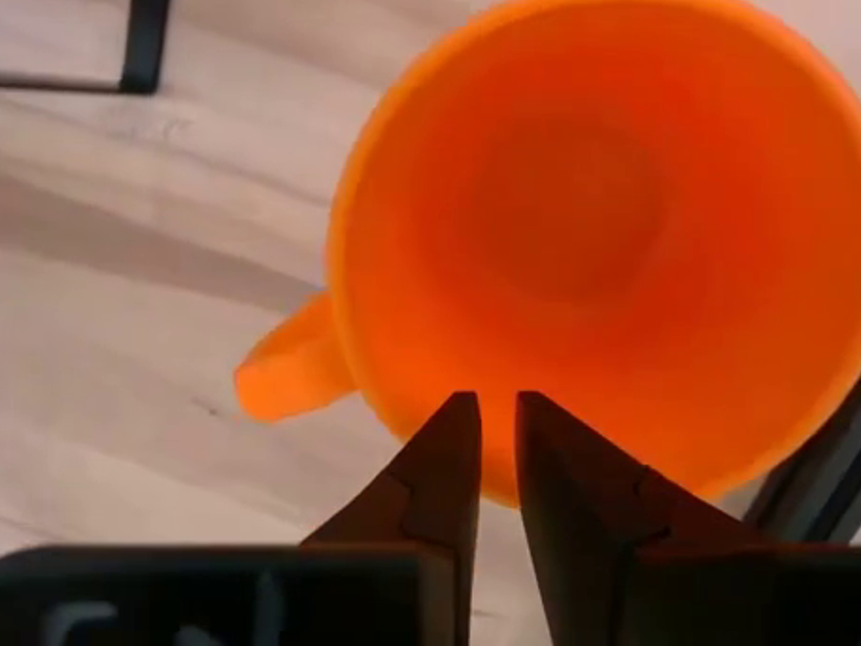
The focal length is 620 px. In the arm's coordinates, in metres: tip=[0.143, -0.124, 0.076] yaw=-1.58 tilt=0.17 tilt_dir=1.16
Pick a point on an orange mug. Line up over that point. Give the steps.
Orange mug: pixel (612, 248)
Going straight down, the gripper lands at: (523, 303)
Offset right in the picture ≈ 0.025 m
Offset up in the picture ≈ 0.015 m
Picture right, in the arm's axes = (cos(yaw), sin(yaw)) = (cos(-1.58), sin(-1.58)) = (-0.009, -1.000)
Picture up, in the arm's axes = (-sin(yaw), cos(yaw)) = (1.000, -0.009)
Move = offset right * picture right + offset up * picture up = 0.025 * (-0.009, -1.000) + 0.015 * (1.000, -0.009) = (0.015, -0.025) m
Goal = tip + move = (0.143, -0.124) + (0.015, -0.025) = (0.158, -0.149) m
Length of the move = sqrt(0.015^2 + (-0.025)^2) = 0.029 m
Lined up before moving (within 0.02 m)? 0.029 >= 0.02, so no
